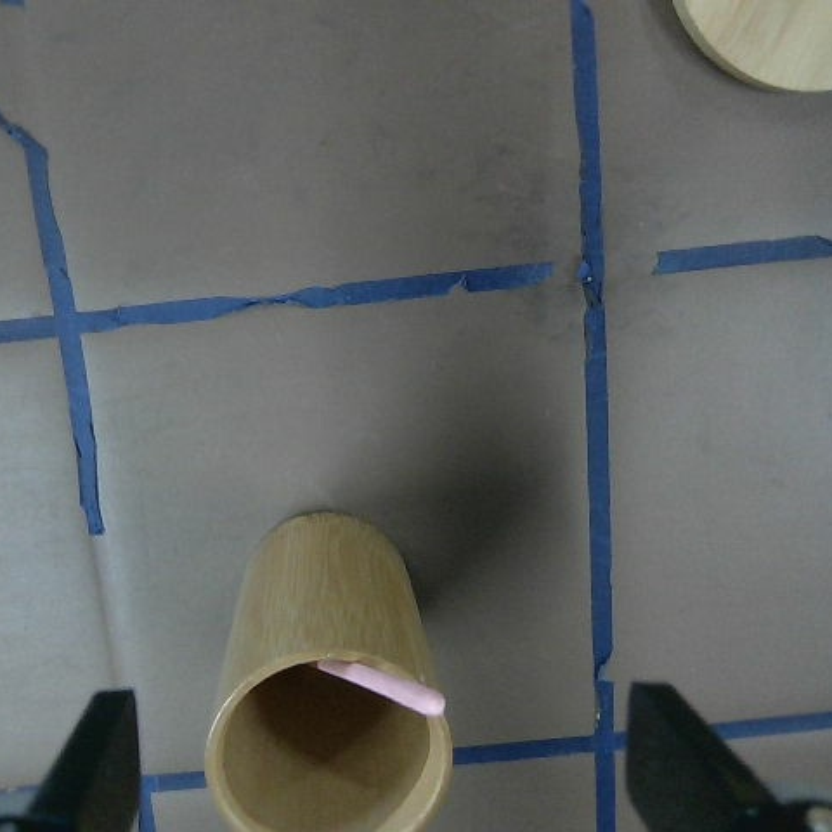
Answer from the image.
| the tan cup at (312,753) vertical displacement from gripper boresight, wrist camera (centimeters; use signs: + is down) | 9 |
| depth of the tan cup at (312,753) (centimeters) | 33 |
